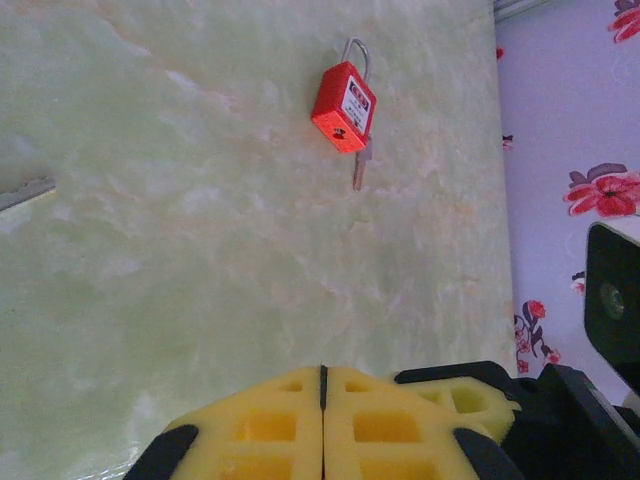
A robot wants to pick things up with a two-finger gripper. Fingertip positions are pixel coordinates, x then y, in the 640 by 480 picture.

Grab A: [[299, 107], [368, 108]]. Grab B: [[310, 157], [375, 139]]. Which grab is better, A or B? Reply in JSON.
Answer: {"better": "A", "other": "slips"}

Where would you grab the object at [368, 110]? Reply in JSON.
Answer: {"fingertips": [[305, 58], [370, 130]]}

